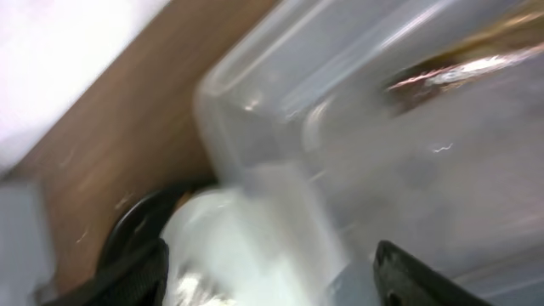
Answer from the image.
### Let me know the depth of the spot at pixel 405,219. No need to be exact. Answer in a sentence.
The camera's distance to the spot at pixel 405,219 comes out to 20 centimetres.

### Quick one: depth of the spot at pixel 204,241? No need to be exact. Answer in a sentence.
In this image, the depth of the spot at pixel 204,241 is roughly 28 centimetres.

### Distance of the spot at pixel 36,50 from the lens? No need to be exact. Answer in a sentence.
Looking through the camera, the spot at pixel 36,50 is about 33 centimetres away.

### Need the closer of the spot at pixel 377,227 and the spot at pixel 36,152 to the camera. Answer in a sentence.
Between the spot at pixel 36,152 and the spot at pixel 377,227, the nearer to the camera turns out to be the spot at pixel 377,227.

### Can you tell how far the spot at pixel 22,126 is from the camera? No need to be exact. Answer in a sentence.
The depth of the spot at pixel 22,126 is 44 centimetres.

